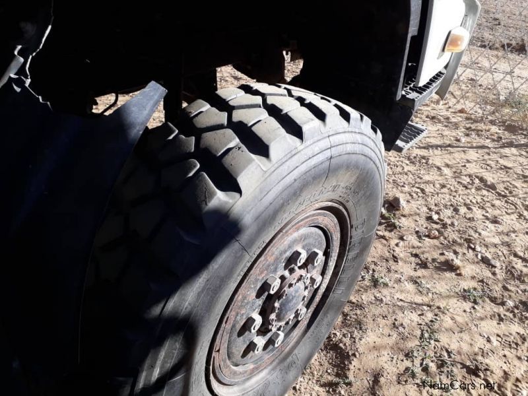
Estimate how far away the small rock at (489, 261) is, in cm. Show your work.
Endpoints: (480, 256), (498, 266)
Real span ≈ 13.4 cm
Span in the image = √((498 - 480)² + (266 - 256)²) = 21 px
Focal length ≈ 470 px
Depth = focal length · real span / span in the image = 470 · 13.4 / 21 = 299.9 cm
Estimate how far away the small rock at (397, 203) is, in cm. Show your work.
Endpoints: (388, 203), (405, 203)
Real span ≈ 12.9 cm
Span in the image = 405 - 388 = 17 px
Depth = focal length · real span / span in the image = 470 · 12.9 / 17 = 356.6 cm
